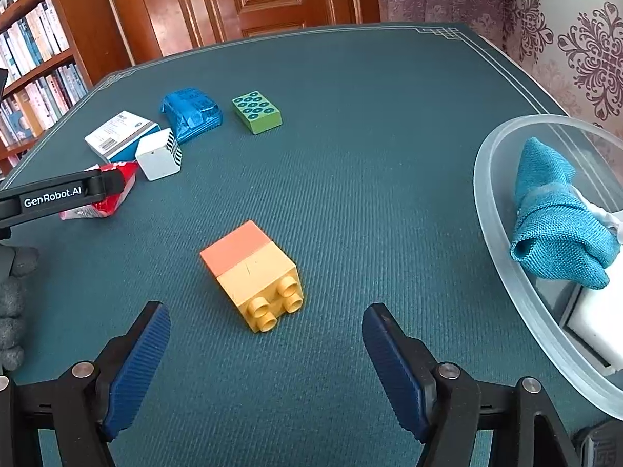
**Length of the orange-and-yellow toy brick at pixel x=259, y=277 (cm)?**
4.7 cm

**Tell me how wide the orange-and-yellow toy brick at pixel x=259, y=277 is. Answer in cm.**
3.1 cm

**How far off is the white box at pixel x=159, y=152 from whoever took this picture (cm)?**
24.5 cm

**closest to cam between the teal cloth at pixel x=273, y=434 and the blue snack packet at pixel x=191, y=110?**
the teal cloth

